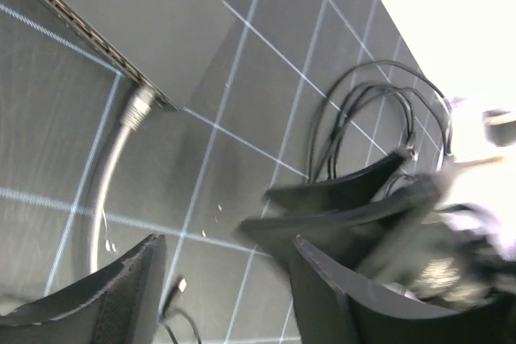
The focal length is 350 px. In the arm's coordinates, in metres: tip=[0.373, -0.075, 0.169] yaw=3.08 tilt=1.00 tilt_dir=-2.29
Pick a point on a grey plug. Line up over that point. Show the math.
Grey plug: pixel (138, 105)
Spot straight below the gripper: (86, 202)
Offset right in the picture ≈ 0.035 m
Offset up in the picture ≈ 0.072 m
Picture right, in the arm's axes = (cos(yaw), sin(yaw)) = (cos(3.08), sin(3.08)) = (-0.998, 0.062)
Picture up, in the arm's axes = (-sin(yaw), cos(yaw)) = (-0.062, -0.998)
Move = offset right × picture right + offset up × picture up = 0.035 × (-0.998, 0.062) + 0.072 × (-0.062, -0.998) = (-0.039, -0.070) m
Goal = tip + move = (0.373, -0.075) + (-0.039, -0.070) = (0.334, -0.145) m
Length of the move = √((-0.039)² + (-0.070)²) = 0.080 m
Lined up before the move (within 0.02 m)? 0.080 ≥ 0.02, so no
